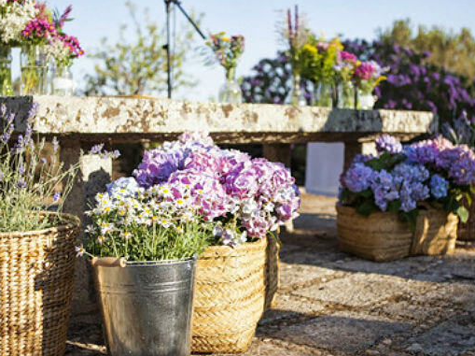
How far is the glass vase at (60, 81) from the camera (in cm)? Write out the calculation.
Opposite edges: (61, 65), (61, 95)
Real size ≈ 16.7 cm
Size in pixels = 95 - 65 = 30 px
Focal length ≈ 620 px
Depth = focal length × real size / size in pixels = 620 × 16.7 / 30 = 345.1 cm
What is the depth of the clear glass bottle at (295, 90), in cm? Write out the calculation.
Opposite edges: (297, 74), (297, 105)
Real size ≈ 24.9 cm
Size in pixels = 105 - 74 = 31 px
Depth = focal length × real size / size in pixels = 620 × 24.9 / 31 = 498.0 cm
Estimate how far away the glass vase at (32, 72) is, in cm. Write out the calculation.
Opposite edges: (34, 45), (33, 94)
Real size ≈ 26.8 cm
Size in pixels = √((34 - 33)² + (94 - 45)²) = 49 px
Depth = focal length × real size / size in pixels = 620 × 26.8 / 49 = 339.1 cm
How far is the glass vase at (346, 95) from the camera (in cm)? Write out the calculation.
Opposite edges: (349, 81), (349, 109)
Real size ≈ 22.0 cm
Size in pixels = 109 - 81 = 28 px
Depth = focal length × real size / size in pixels = 620 × 22.0 / 28 = 487.1 cm
